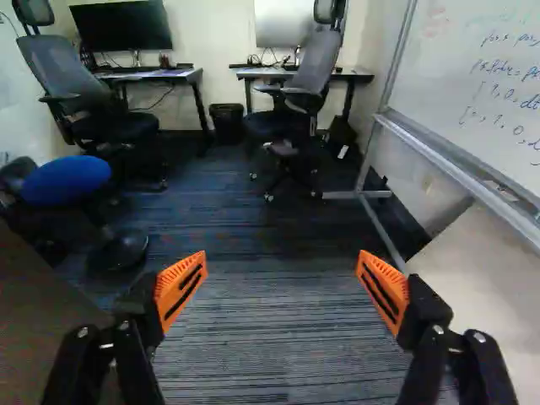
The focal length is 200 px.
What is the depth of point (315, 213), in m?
1.510
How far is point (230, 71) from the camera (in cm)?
217.4
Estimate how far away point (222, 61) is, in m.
2.112
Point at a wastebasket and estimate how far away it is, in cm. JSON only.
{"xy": [227, 124], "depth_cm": 229.8}
